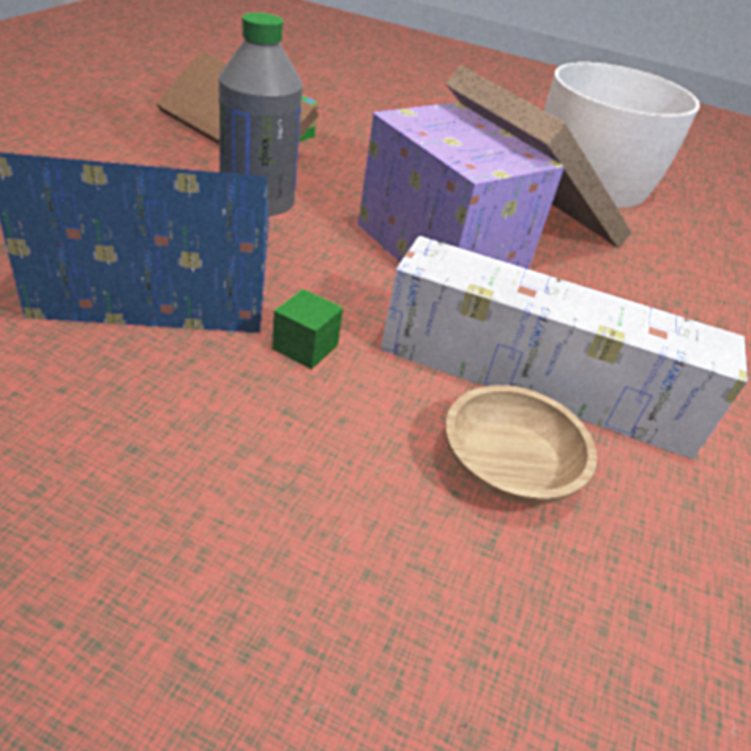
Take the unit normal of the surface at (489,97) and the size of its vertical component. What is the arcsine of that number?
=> 38°
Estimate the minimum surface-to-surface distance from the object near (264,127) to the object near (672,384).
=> 6.4 inches
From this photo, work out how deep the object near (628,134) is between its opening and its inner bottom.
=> 3.6 inches
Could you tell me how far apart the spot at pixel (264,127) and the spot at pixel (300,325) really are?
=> 7.7 inches
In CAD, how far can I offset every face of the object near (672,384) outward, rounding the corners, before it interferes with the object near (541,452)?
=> 0.6 inches
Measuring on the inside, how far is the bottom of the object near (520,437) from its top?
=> 0.7 inches
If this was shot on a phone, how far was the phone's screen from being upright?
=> 41°
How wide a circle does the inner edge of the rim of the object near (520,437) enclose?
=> 3.0 inches
